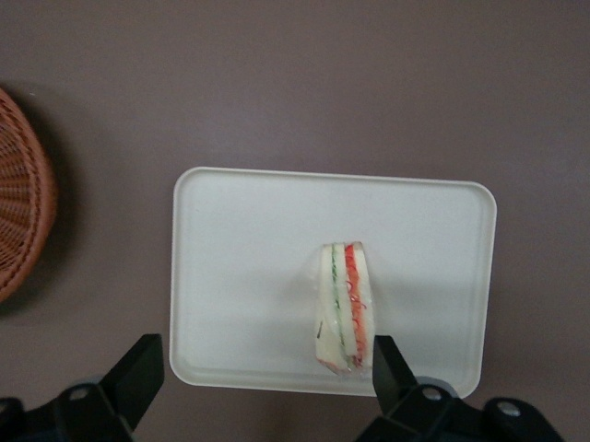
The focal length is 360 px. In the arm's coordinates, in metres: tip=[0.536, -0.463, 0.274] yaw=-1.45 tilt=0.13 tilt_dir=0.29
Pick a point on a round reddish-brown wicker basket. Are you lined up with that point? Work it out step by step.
Round reddish-brown wicker basket: pixel (31, 202)
Spot straight below the gripper: (291, 260)
Error right in the image ≈ -0.269 m
Error up in the image ≈ 0.071 m
Image right, in the arm's axes = (cos(yaw), sin(yaw)) = (cos(-1.45), sin(-1.45)) = (0.121, -0.993)
Image up, in the arm's axes = (-sin(yaw), cos(yaw)) = (0.993, 0.121)
Move = error right × image right + error up × image up = -0.269 × (0.121, -0.993) + 0.071 × (0.993, 0.121) = (0.038, 0.276) m
Target = tip + move = (0.536, -0.463) + (0.038, 0.276) = (0.574, -0.187) m
Length of the move = √(0.038² + 0.276²) = 0.279 m
Lined up (within 0.02 m)? 0.279 ≥ 0.02, so no
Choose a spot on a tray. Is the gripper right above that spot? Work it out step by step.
Tray: pixel (253, 229)
Spot straight below the gripper: (291, 260)
Error right in the image ≈ -0.045 m
Error up in the image ≈ 0.037 m
Image right, in the arm's axes = (cos(yaw), sin(yaw)) = (cos(-1.45), sin(-1.45)) = (0.121, -0.993)
Image up, in the arm's axes = (-sin(yaw), cos(yaw)) = (0.993, 0.121)
Move = error right × image right + error up × image up = -0.045 × (0.121, -0.993) + 0.037 × (0.993, 0.121) = (0.031, 0.049) m
Target = tip + move = (0.536, -0.463) + (0.031, 0.049) = (0.567, -0.414) m
Length of the move = √(0.031² + 0.049²) = 0.058 m
Lined up (within 0.02 m)? 0.058 ≥ 0.02, so no
